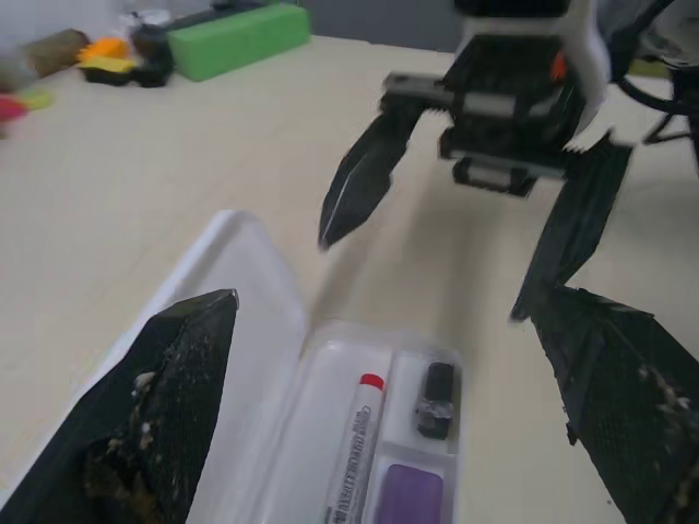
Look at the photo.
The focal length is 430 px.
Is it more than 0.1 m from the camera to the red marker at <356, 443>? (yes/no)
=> yes
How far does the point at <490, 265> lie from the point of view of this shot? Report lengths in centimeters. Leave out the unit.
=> 30.2
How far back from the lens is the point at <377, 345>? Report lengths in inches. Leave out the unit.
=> 10.1
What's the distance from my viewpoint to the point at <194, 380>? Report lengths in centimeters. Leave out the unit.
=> 7.5
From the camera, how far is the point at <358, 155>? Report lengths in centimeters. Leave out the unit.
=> 18.0
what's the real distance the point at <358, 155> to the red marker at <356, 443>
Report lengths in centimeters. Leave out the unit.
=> 14.2
